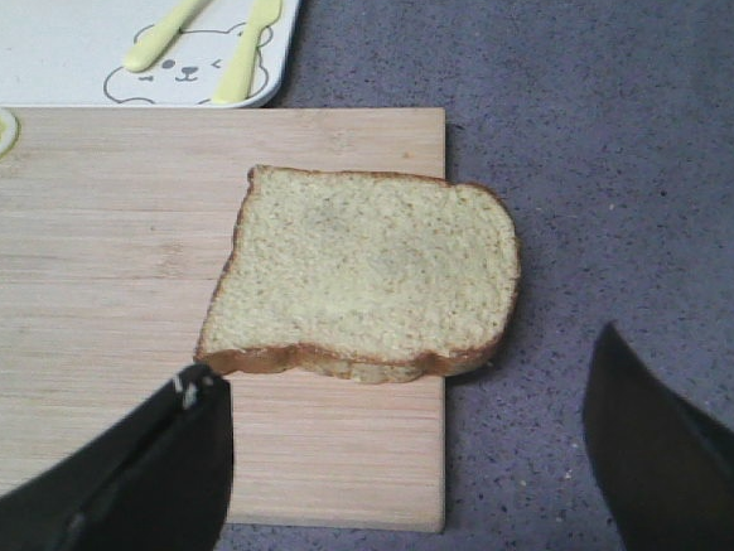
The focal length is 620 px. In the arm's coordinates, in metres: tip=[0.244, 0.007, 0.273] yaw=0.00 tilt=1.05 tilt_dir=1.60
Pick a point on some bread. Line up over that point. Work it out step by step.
Bread: pixel (367, 274)
Where the gripper would land: below the picture
Offset right in the picture ≈ -0.024 m
Offset up in the picture ≈ 0.120 m
Picture right, in the arm's axes = (cos(yaw), sin(yaw)) = (cos(0.00), sin(0.00)) = (1.000, 0.000)
Picture up, in the arm's axes = (-sin(yaw), cos(yaw)) = (0.000, 1.000)
Move = offset right × picture right + offset up × picture up = -0.024 × (1.000, 0.000) + 0.120 × (0.000, 1.000) = (-0.024, 0.120) m
Goal = tip + move = (0.244, 0.007) + (-0.024, 0.120) = (0.220, 0.127) m
Distance to move = √((-0.024)² + 0.120²) = 0.122 m
Lined up already (within 0.02 m)? 0.122 ≥ 0.02, so no
